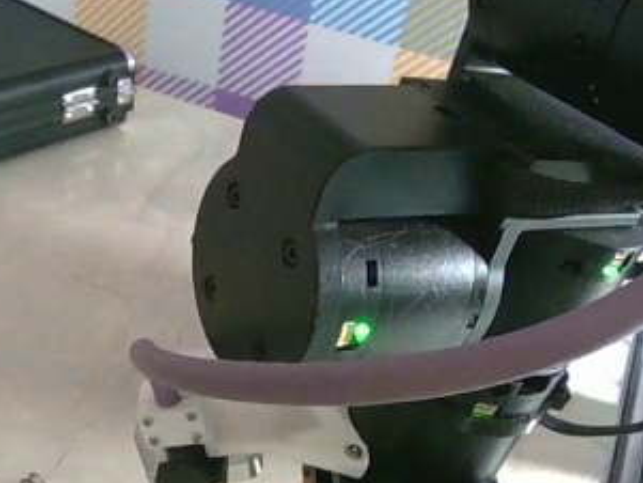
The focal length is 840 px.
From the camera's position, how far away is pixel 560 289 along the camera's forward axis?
0.709 ft

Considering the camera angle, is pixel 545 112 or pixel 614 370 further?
pixel 614 370

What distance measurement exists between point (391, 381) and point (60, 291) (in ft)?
1.312

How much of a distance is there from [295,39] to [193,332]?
1.342ft

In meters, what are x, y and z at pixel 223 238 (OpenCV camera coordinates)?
(-0.025, -0.001, 0.211)

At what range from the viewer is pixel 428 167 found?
0.185 metres

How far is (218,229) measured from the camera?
0.698ft

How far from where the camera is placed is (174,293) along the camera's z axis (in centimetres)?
52.4

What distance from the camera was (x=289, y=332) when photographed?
0.186 metres

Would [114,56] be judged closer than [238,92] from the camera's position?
Yes

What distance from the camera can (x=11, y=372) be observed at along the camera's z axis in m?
0.435

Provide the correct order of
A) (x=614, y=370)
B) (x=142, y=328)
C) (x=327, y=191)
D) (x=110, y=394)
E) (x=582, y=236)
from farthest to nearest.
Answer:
(x=614, y=370), (x=142, y=328), (x=110, y=394), (x=582, y=236), (x=327, y=191)

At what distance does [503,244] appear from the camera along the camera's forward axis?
201mm

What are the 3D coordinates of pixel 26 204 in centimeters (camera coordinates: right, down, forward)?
(-20.9, -2.6, 58.5)

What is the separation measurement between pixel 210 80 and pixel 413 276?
2.354 ft

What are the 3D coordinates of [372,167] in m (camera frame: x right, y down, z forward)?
(0.010, -0.015, 0.178)

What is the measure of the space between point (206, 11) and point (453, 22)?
0.249m

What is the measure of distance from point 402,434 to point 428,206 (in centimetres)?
9.8

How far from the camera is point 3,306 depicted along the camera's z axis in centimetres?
48.3

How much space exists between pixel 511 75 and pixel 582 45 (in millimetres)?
25

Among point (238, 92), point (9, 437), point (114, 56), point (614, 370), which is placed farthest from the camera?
point (238, 92)

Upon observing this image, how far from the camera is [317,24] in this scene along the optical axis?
2.631ft

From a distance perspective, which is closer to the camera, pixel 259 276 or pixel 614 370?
pixel 259 276
